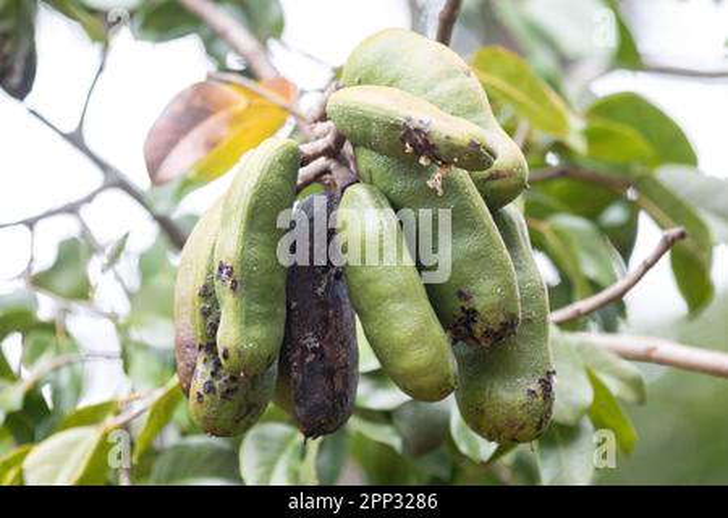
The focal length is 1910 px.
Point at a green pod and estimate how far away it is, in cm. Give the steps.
Pixel: (515, 361)
Edges: (502, 441), (521, 216)
Size in the image = √((521 − 502)² + (441 − 216)²) = 226 px
Actual size ≈ 10.4 cm
Depth = focal length × actual size / size in the image = 1910 × 10.4 / 226 = 87.9 cm
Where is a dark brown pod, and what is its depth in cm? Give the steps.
Pixel: (317, 329)
Edges: (314, 196), (321, 433)
Size in the image = √((321 − 314)² + (433 − 196)²) = 237 px
Actual size ≈ 11.0 cm
Depth = focal length × actual size / size in the image = 1910 × 11.0 / 237 = 88.6 cm
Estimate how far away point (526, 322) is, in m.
0.885
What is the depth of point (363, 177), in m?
0.888
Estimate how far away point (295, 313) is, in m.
0.885
